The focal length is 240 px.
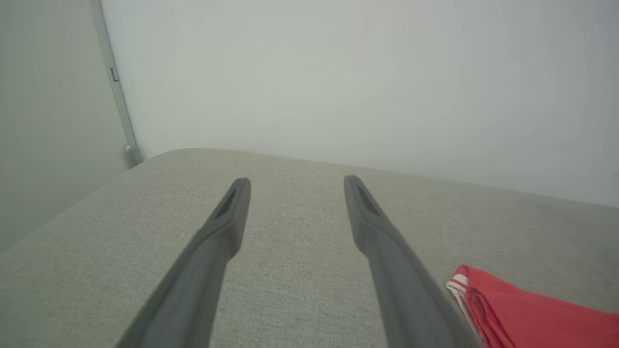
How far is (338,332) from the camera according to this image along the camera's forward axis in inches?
7.78

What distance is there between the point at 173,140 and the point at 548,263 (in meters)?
0.880

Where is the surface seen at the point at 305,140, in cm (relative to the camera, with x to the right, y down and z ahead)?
(-0.7, -7.0, 66.6)

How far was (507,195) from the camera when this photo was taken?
1.385ft

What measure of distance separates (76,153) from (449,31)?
3.050 ft

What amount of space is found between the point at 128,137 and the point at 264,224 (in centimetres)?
69.4

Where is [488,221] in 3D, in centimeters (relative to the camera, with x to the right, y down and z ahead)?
(26.4, 8.2, 34.2)

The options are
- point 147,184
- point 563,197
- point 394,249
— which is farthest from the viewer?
point 563,197

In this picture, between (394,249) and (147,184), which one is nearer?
(394,249)

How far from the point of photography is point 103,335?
0.589ft

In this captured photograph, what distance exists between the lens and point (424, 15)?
49.2 centimetres

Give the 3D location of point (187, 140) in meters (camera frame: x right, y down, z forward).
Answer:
(-0.375, -0.076, 0.734)

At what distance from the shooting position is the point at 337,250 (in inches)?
10.70

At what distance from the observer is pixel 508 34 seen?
0.483 metres

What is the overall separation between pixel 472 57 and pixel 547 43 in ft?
0.504

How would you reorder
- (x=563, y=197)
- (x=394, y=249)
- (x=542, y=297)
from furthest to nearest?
1. (x=563, y=197)
2. (x=542, y=297)
3. (x=394, y=249)

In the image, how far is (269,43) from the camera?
565 millimetres

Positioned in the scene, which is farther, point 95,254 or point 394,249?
point 95,254

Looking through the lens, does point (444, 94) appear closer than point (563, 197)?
Yes

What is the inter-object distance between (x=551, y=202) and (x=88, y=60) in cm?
105.7

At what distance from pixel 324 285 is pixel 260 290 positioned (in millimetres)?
62

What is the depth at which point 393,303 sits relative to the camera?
61 mm

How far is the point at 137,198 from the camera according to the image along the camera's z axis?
338 millimetres
